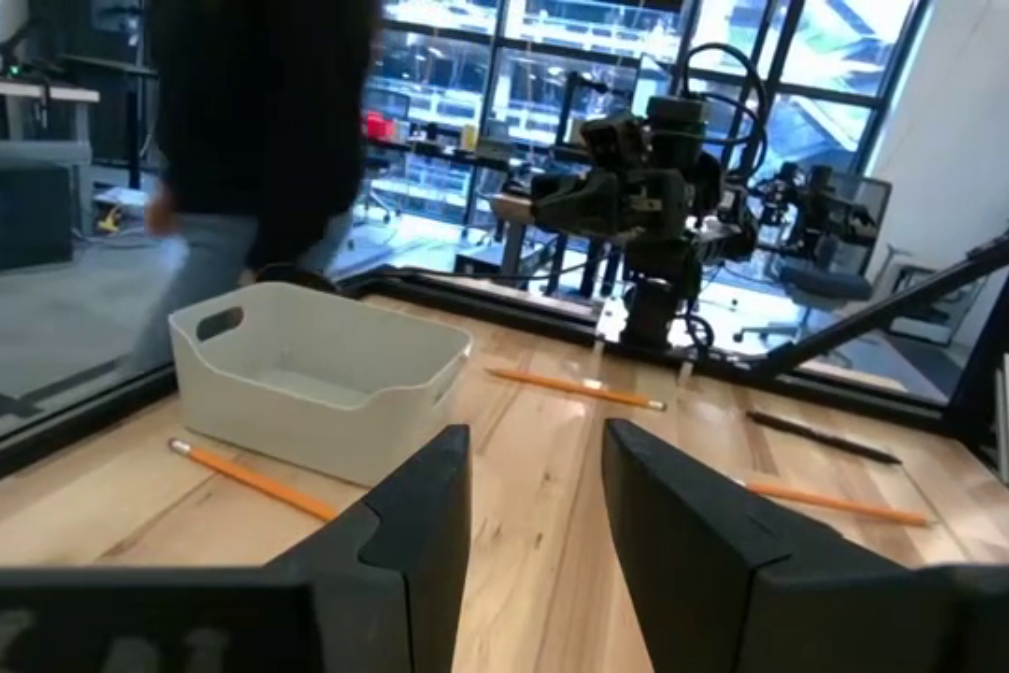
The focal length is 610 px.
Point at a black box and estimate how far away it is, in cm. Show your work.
Pixel: (6, 195)
Endpoints: (3, 160), (8, 268)
Size in the image = √((8 - 3)² + (268 - 160)²) = 108 px
Physical size ≈ 50.9 cm
Depth = focal length × physical size / size in the image = 610 × 50.9 / 108 = 287.5 cm
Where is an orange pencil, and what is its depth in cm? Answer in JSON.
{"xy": [903, 516], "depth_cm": 48.6}
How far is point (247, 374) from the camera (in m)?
0.494
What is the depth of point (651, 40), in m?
3.524
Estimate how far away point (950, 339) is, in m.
4.067
